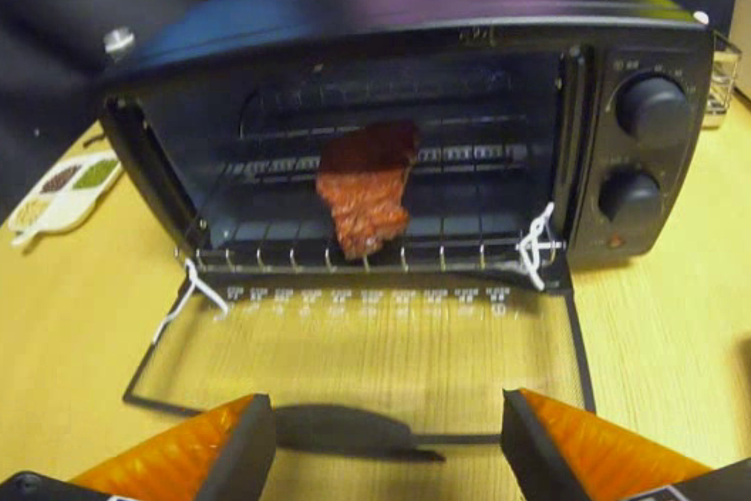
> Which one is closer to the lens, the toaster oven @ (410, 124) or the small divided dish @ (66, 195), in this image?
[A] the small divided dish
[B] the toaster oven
[B]
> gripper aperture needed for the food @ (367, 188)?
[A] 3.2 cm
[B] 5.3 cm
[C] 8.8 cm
[B]
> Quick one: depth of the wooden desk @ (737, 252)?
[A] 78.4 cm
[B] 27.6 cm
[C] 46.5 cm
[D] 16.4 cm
[B]
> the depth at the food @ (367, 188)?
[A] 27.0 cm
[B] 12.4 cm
[A]
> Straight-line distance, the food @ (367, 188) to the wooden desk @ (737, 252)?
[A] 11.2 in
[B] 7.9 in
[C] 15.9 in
[A]
